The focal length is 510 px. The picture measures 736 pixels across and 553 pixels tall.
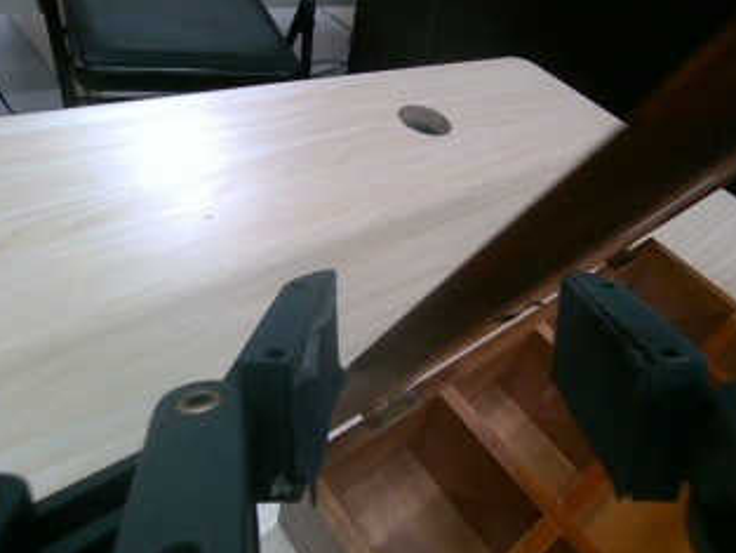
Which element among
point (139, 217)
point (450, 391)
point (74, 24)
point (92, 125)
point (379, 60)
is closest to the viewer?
point (450, 391)

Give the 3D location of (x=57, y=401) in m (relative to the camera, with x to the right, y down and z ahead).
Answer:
(-0.128, 0.052, 0.216)

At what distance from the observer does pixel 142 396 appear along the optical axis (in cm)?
22.4

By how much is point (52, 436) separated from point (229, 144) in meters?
0.222

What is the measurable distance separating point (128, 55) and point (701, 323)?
2.985 feet

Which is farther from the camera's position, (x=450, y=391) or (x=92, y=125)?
(x=92, y=125)

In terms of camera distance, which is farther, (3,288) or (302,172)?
(302,172)

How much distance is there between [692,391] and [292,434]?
0.055 m

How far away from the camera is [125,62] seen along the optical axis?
0.852 meters

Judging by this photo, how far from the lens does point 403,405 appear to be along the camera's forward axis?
19.0 cm

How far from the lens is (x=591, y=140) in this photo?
50.6 centimetres

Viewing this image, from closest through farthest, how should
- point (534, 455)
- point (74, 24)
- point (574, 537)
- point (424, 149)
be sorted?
point (574, 537), point (534, 455), point (424, 149), point (74, 24)

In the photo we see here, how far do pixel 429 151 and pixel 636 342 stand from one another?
362 mm

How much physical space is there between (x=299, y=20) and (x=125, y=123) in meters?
0.787

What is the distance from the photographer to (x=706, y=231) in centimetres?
43.2

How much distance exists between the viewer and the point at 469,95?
1.673 ft

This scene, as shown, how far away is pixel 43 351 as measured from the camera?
0.751 feet

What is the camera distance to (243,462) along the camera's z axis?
56mm

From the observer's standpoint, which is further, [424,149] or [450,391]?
[424,149]

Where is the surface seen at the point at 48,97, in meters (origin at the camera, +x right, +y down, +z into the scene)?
(-0.793, -0.445, 1.301)

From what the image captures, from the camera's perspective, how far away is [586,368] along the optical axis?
84 millimetres

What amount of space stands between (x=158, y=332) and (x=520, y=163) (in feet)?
1.074

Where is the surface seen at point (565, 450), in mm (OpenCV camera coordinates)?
(98, 86, 246)
